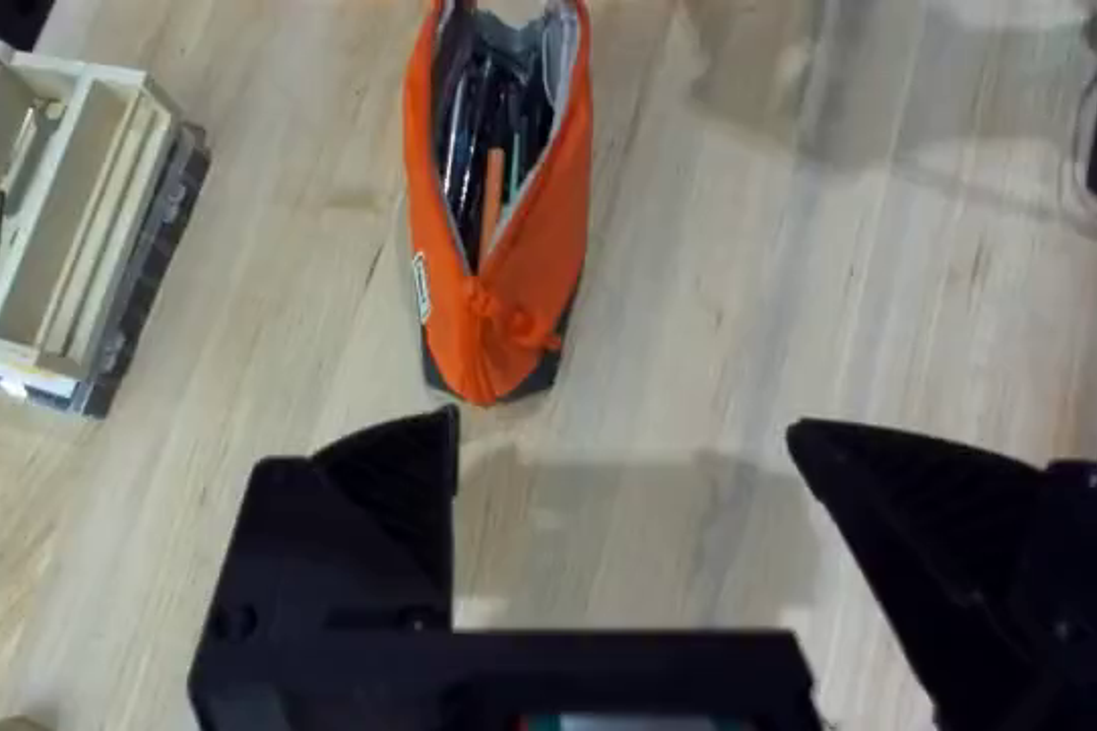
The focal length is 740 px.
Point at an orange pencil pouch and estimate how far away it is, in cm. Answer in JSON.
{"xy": [496, 307], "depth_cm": 35.5}
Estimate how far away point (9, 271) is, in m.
0.42
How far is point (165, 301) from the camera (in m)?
0.49
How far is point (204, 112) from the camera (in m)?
0.52
